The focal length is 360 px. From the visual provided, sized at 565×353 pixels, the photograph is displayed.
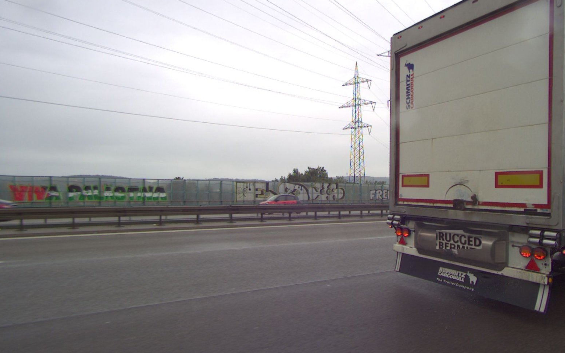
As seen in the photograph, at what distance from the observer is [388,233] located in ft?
13.7

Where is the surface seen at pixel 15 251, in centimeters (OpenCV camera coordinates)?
(-530, 145, 739)

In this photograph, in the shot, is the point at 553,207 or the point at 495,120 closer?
the point at 495,120

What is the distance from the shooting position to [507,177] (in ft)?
10.5

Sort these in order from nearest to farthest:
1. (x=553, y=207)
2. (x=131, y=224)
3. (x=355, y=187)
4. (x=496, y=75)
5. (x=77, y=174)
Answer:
(x=496, y=75) → (x=553, y=207) → (x=355, y=187) → (x=131, y=224) → (x=77, y=174)

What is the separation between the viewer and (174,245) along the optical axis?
8096 mm

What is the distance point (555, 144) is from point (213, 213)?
1259cm

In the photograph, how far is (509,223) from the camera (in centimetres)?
326

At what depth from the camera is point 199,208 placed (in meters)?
13.5

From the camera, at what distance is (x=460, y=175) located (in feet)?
11.2

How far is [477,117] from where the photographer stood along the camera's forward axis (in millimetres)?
3298

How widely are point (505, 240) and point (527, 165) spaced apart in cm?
78

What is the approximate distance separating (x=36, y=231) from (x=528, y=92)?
38.7 ft

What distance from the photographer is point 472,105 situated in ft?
11.0

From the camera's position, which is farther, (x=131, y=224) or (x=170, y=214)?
(x=170, y=214)

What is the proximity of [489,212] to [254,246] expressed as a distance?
223 inches

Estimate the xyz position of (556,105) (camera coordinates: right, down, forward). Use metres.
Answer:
(2.90, -0.72, 3.66)

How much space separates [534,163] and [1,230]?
12.6 m

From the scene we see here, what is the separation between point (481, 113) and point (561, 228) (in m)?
1.59

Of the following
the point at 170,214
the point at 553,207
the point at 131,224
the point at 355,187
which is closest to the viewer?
the point at 553,207

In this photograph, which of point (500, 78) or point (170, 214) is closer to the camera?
point (500, 78)

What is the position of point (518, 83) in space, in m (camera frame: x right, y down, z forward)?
(2.22, -0.84, 3.28)

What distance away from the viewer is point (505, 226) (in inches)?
123
